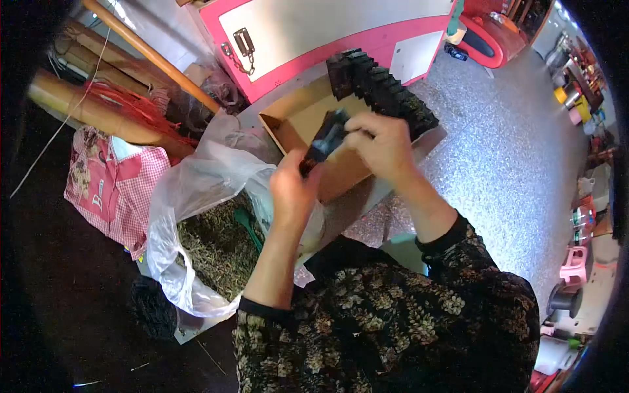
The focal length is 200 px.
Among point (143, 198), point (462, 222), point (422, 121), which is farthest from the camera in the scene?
point (143, 198)

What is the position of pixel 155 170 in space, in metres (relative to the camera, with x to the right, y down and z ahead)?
(-0.504, -0.073, 0.460)

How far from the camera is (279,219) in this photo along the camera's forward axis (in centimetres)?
28.1

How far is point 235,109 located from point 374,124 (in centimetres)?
79.7

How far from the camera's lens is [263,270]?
10.41 inches

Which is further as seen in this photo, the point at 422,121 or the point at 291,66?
the point at 291,66

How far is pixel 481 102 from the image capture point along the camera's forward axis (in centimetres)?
119.4

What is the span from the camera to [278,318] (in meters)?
0.255

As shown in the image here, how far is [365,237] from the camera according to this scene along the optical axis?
3.214ft

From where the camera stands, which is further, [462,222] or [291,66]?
[291,66]

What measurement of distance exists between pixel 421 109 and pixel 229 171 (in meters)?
0.435

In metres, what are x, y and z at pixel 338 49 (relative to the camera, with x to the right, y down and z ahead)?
(0.065, -0.507, 0.566)

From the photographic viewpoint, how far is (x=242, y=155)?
38.2cm

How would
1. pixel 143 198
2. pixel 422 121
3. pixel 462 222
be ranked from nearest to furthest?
pixel 462 222, pixel 422 121, pixel 143 198

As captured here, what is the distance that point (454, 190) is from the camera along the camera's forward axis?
1008 millimetres

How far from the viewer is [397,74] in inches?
37.04

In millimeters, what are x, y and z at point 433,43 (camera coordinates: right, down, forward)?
(723, -962, 847)

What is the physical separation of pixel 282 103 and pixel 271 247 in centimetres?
36.0

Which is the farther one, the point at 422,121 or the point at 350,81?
the point at 350,81

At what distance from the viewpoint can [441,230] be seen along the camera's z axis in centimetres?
26.7

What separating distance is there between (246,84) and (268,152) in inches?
10.33

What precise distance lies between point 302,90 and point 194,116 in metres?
0.596

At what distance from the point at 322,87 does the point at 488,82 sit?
6.859 feet
